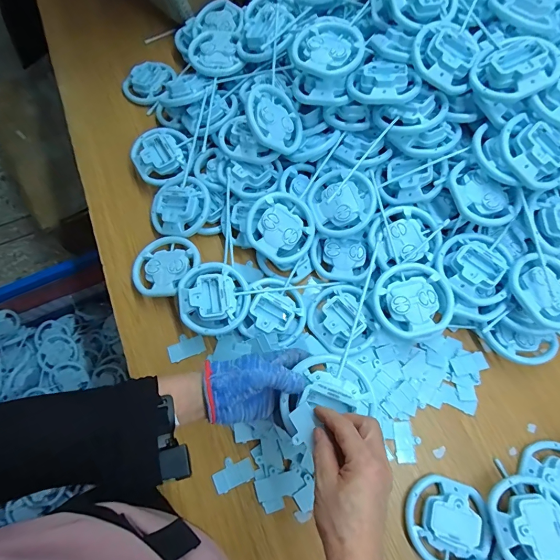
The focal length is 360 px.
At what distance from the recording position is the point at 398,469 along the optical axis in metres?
0.489

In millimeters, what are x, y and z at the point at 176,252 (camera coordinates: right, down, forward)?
(-161, -42, 562)

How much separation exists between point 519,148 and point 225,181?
1.393 ft

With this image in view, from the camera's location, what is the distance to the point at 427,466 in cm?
48.8

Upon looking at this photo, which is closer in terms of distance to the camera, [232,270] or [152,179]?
[232,270]

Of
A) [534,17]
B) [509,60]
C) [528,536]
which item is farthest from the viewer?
[534,17]

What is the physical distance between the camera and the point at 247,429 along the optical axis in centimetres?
48.9

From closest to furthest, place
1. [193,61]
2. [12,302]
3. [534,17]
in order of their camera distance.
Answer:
[534,17] < [193,61] < [12,302]

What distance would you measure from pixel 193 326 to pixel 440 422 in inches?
14.77

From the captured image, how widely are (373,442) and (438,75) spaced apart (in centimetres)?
49.2

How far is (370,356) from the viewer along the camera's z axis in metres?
0.522

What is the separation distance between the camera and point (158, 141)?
0.610 metres

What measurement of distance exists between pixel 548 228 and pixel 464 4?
1.212 feet

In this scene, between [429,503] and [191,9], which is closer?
[429,503]

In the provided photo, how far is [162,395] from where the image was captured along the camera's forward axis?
365mm

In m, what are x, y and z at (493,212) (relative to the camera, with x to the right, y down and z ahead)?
(0.307, -0.097, 0.518)

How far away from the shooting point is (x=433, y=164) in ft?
1.800

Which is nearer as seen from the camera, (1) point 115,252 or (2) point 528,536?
(2) point 528,536

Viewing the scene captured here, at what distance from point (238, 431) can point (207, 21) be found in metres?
0.751

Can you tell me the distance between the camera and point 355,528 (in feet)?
0.906

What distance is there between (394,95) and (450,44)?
10.4 cm

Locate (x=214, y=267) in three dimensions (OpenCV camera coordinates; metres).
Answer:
(-0.097, -0.019, 0.530)

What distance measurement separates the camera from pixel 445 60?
0.500 metres
